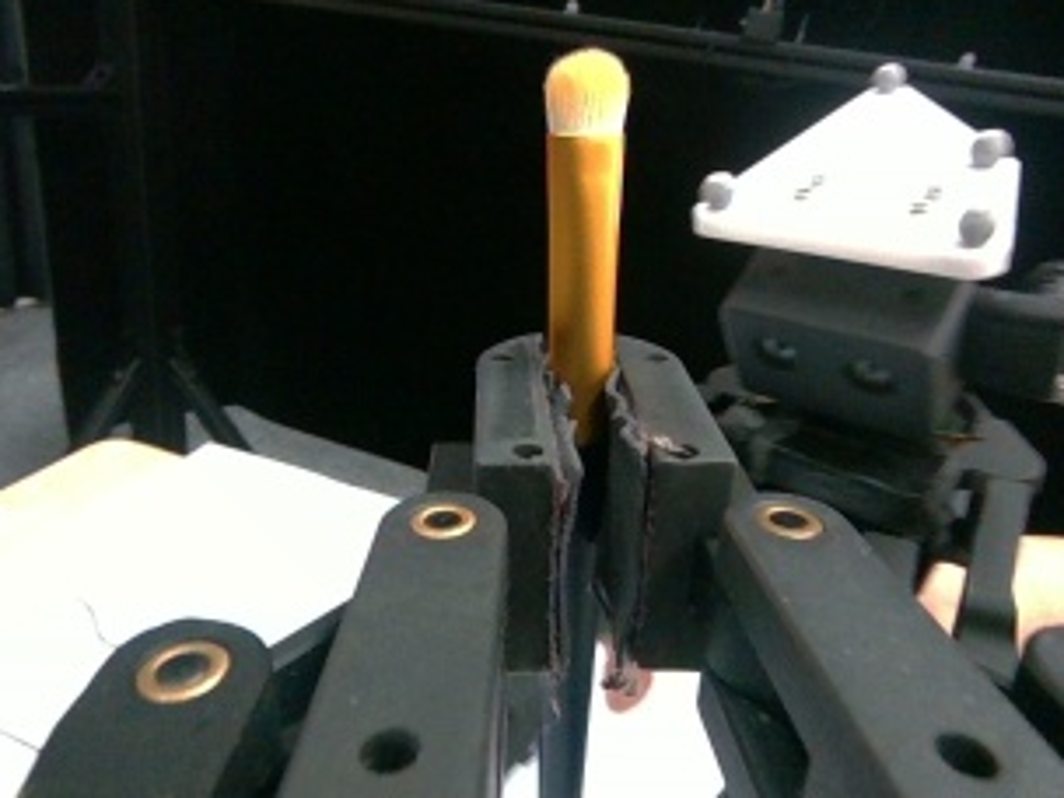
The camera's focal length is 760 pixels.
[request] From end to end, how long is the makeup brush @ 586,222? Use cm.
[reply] 4.7 centimetres
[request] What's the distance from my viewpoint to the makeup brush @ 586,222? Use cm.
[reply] 8.7 centimetres
